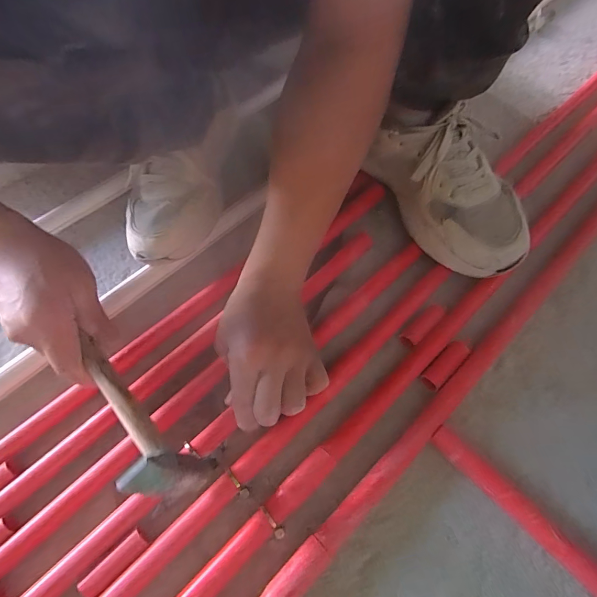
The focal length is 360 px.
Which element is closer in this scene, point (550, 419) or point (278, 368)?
point (278, 368)

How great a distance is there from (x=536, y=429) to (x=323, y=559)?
0.744ft

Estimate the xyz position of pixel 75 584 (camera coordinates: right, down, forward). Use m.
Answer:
(-0.175, 0.224, 0.285)

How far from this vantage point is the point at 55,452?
332mm

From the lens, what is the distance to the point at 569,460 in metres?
0.327

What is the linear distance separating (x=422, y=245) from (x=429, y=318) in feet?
0.279

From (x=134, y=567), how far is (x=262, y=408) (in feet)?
0.517

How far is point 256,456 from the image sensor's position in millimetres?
329

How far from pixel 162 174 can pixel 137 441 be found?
28.5cm

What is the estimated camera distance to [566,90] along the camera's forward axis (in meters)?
0.599

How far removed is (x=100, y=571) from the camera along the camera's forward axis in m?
0.287

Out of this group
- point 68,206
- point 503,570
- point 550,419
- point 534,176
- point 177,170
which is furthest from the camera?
point 534,176

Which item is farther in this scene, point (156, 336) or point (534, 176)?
point (534, 176)

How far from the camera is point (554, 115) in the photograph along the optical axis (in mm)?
566

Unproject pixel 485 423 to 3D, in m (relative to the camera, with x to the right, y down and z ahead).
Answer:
(0.177, 0.119, 0.345)

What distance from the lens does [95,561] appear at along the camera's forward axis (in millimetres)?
295

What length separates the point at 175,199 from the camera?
407mm

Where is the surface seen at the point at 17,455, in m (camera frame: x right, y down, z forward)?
(-0.257, 0.143, 0.333)

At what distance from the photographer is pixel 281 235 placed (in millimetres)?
335

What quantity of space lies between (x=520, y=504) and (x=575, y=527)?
0.044 m

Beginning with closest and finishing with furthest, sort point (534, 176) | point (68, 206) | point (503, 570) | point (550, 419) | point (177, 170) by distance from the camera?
point (503, 570) < point (550, 419) < point (177, 170) < point (68, 206) < point (534, 176)

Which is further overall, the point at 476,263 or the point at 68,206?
the point at 68,206

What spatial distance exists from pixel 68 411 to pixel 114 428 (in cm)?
5.0
